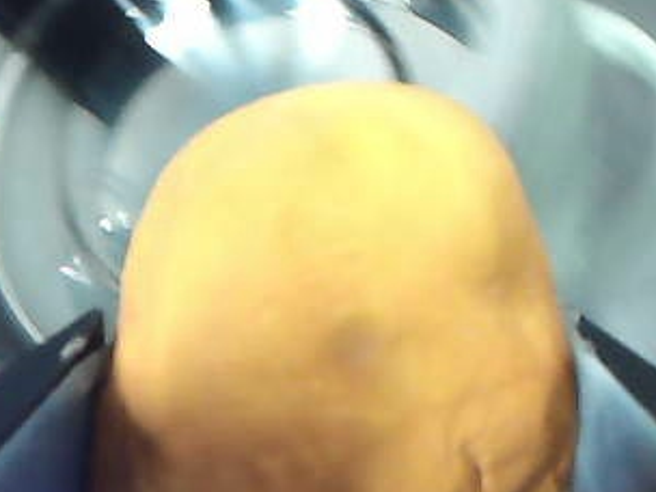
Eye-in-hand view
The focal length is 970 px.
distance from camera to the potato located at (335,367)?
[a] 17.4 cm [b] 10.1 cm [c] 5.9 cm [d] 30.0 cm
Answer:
b
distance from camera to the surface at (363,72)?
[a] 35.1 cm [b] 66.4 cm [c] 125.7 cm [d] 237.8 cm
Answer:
a
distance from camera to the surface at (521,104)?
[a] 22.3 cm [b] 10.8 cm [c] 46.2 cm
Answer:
a
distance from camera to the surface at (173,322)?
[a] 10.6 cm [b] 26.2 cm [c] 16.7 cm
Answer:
a
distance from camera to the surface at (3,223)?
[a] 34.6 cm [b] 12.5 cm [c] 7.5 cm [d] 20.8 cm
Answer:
a
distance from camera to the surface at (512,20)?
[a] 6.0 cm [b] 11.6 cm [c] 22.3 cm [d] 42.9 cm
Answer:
c
